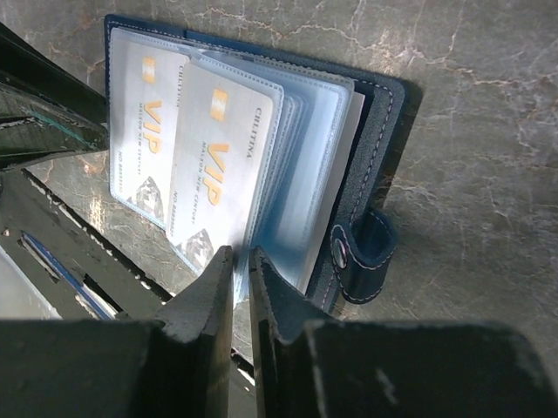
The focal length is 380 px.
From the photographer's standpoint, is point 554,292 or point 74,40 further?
point 74,40

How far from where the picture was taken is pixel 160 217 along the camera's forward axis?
7.66 inches

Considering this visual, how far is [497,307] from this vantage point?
0.125 m

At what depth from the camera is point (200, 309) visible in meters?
0.083

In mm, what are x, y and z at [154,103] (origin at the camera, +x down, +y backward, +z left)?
(-50, -174, 59)

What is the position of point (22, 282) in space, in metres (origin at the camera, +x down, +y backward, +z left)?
(0.078, -0.370, 0.270)

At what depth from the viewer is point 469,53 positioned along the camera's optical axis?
0.112m

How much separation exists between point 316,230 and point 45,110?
135 millimetres

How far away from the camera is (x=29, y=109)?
16.3cm

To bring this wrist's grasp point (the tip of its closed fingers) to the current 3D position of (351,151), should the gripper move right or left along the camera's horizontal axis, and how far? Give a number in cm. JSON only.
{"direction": "right", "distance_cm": 4.0}

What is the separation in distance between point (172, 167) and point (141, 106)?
3.5 cm

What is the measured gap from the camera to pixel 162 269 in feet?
0.735

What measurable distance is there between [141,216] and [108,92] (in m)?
0.073

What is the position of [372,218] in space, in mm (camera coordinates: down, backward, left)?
(3, -136, -33)

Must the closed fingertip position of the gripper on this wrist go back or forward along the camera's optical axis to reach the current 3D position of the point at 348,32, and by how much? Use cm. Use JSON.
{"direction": "back", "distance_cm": 2.0}

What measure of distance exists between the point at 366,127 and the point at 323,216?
0.035 m

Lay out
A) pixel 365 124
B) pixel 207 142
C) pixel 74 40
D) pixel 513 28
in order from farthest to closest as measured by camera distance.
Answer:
pixel 74 40
pixel 207 142
pixel 365 124
pixel 513 28

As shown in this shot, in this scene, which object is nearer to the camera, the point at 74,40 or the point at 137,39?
the point at 137,39

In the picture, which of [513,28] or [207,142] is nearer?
[513,28]

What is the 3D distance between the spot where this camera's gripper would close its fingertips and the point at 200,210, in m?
0.028

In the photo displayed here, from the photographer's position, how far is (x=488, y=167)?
116 millimetres

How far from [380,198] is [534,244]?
0.150 ft

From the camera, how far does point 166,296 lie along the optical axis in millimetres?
230

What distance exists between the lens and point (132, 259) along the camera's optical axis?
0.240 m

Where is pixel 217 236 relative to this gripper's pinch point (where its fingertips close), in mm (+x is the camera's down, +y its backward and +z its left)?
(-6, -9, 11)

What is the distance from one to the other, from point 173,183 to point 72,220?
15.3cm

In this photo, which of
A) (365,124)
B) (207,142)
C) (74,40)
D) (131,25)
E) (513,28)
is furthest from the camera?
(74,40)
